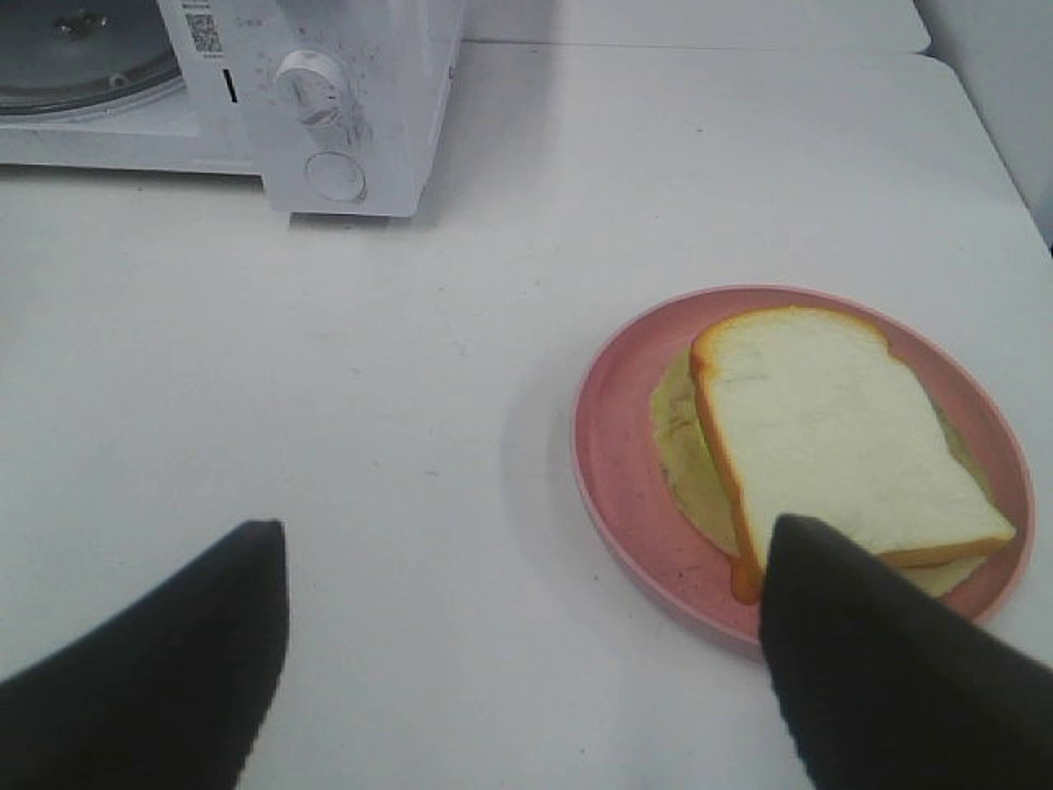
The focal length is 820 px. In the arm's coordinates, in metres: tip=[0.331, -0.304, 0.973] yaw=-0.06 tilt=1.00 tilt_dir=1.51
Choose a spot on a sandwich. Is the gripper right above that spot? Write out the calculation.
Sandwich: pixel (838, 445)
Spot straight below the gripper: below the image
Error right in the image: about 0.144 m
Error up in the image: about 0.140 m
Image right, in the arm's axes = (cos(yaw), sin(yaw)) = (cos(-0.06), sin(-0.06)) = (0.998, -0.060)
Image up, in the arm's axes = (-sin(yaw), cos(yaw)) = (0.060, 0.998)
Move = error right * image right + error up * image up = 0.144 * (0.998, -0.060) + 0.140 * (0.060, 0.998) = (0.152, 0.131) m
New position = tip + move = (0.331, -0.304) + (0.152, 0.131) = (0.483, -0.173) m
Distance to move = sqrt(0.152^2 + 0.131^2) = 0.201 m
Lined up (within 0.02 m)? 0.201 >= 0.02, so no
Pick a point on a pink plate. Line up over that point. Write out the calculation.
Pink plate: pixel (619, 445)
Spot straight below the gripper: below the image
Error right in the image: about 0.055 m
Error up in the image: about 0.168 m
Image right, in the arm's axes = (cos(yaw), sin(yaw)) = (cos(-0.06), sin(-0.06)) = (0.998, -0.060)
Image up, in the arm's axes = (-sin(yaw), cos(yaw)) = (0.060, 0.998)
Move = error right * image right + error up * image up = 0.055 * (0.998, -0.060) + 0.168 * (0.060, 0.998) = (0.065, 0.164) m
New position = tip + move = (0.331, -0.304) + (0.065, 0.164) = (0.396, -0.140) m
Distance to move = sqrt(0.065^2 + 0.164^2) = 0.176 m
Already lined up (within 0.02 m)? 0.176 >= 0.02, so no
